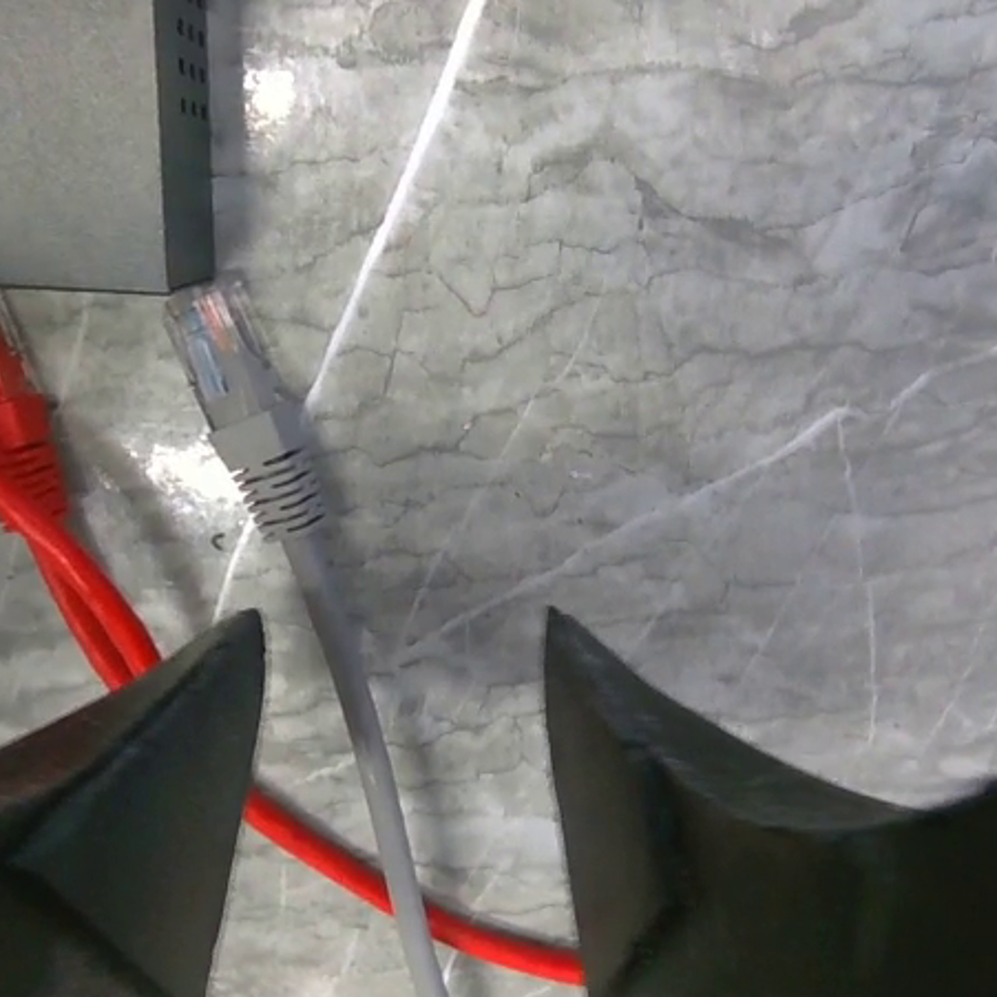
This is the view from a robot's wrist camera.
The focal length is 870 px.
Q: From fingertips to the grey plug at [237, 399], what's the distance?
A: 49 mm
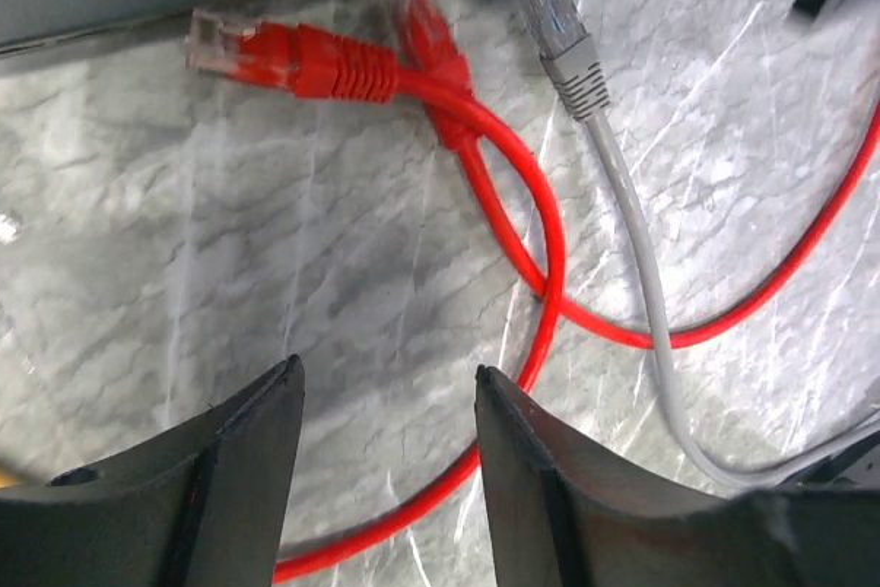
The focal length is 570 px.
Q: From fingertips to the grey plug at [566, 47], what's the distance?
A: 103 mm
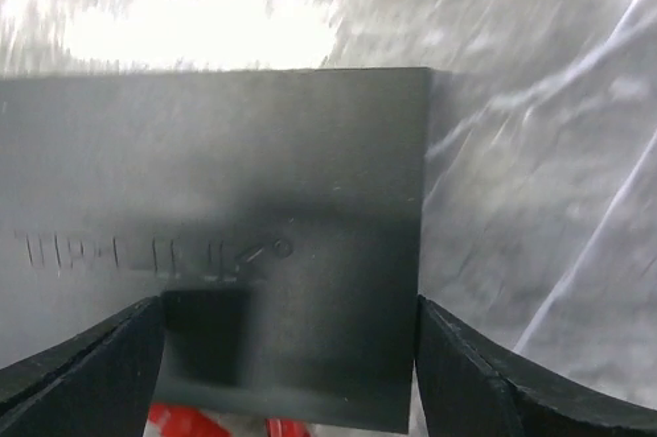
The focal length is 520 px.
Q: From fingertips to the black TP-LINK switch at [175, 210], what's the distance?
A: 42 mm
